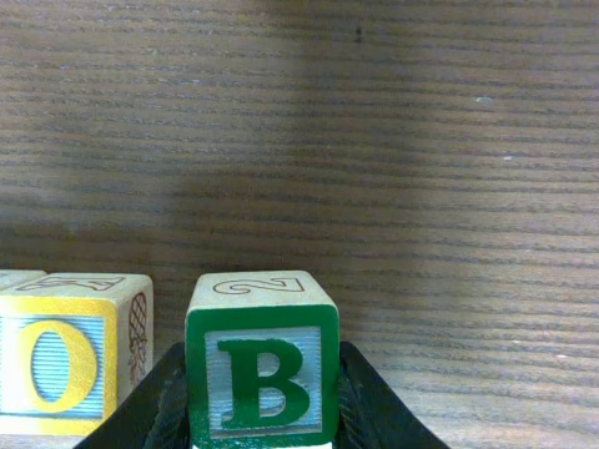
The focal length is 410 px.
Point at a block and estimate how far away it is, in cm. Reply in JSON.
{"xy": [261, 318], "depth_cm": 7.7}
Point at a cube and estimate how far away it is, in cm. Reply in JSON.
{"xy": [65, 324], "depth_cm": 8.3}
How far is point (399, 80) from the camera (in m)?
0.110
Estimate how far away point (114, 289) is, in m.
0.094
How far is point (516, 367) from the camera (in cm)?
11.4
